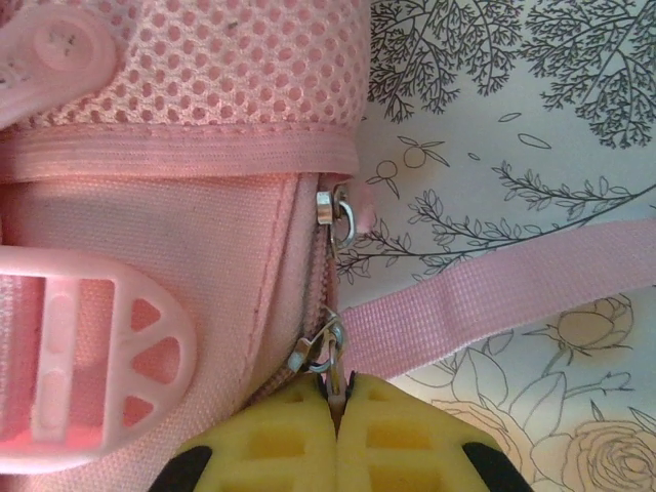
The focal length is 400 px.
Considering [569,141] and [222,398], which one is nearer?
[222,398]

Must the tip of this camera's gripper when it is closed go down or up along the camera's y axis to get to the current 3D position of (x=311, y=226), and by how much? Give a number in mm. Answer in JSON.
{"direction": "up", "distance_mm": 39}

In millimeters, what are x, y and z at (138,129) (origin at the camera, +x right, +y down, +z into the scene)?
(-32, -19, 66)

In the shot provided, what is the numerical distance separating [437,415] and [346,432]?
1.7cm

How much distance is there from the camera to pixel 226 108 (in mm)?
69

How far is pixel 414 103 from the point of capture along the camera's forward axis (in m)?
0.121

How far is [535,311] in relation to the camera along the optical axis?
0.351 ft

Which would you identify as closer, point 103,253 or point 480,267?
point 103,253

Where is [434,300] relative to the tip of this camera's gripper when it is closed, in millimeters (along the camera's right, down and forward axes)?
(29, -19, 24)

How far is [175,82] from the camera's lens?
0.067 m

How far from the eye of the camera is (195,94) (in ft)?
0.221

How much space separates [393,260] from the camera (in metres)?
0.123

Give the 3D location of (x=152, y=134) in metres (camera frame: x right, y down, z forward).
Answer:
(-0.030, -0.019, 0.067)

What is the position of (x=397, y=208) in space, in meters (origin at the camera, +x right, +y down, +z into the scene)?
(0.020, -0.011, 0.123)

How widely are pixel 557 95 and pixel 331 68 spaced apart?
7.2 cm

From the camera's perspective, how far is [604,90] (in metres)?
0.106

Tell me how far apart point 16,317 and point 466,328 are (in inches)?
4.00

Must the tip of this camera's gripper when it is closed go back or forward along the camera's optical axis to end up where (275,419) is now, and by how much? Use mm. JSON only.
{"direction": "back", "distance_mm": 22}

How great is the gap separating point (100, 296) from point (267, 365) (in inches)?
1.29

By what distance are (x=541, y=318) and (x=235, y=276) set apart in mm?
83

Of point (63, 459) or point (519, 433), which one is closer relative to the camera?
point (63, 459)

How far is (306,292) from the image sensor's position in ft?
0.272

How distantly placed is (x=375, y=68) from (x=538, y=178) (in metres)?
0.059

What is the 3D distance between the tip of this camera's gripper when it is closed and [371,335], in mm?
31

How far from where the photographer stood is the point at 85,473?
68mm
